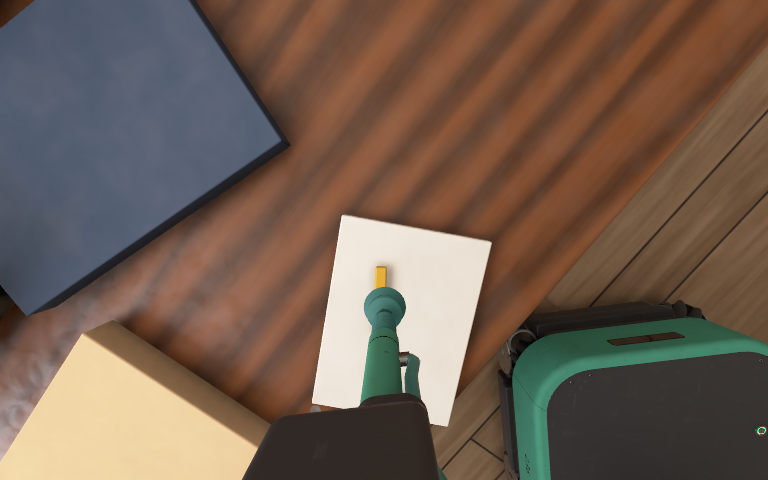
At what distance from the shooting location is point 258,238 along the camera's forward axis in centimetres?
31.6

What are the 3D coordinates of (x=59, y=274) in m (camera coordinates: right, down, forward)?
(-0.332, 0.035, 0.295)

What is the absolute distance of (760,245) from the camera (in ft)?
2.528

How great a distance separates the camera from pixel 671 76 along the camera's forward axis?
0.945 feet

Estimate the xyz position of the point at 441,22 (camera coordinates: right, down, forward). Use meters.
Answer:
(0.056, -0.213, 0.283)

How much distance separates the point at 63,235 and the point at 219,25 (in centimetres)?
26.1

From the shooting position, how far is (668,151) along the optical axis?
11.74 inches

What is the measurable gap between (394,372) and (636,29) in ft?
1.279

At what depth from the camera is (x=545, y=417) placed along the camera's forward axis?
1.849 feet

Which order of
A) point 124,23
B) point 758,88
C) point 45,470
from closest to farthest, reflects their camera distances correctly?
1. point 124,23
2. point 45,470
3. point 758,88

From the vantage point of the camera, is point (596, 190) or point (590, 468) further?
point (590, 468)

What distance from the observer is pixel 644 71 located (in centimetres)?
28.8

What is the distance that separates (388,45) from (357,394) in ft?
1.222

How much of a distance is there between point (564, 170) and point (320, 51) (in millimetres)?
277

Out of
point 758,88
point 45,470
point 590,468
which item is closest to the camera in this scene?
point 45,470

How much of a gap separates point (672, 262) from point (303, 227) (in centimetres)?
98.6

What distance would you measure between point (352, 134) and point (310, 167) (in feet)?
0.183

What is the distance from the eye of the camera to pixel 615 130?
0.296 metres

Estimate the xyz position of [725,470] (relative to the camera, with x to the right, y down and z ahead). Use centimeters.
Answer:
(67.9, 45.8, 57.4)

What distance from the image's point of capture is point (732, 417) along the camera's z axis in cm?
55.8

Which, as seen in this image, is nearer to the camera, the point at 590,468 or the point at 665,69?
the point at 665,69

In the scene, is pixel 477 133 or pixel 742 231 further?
pixel 742 231

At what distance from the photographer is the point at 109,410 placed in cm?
30.9
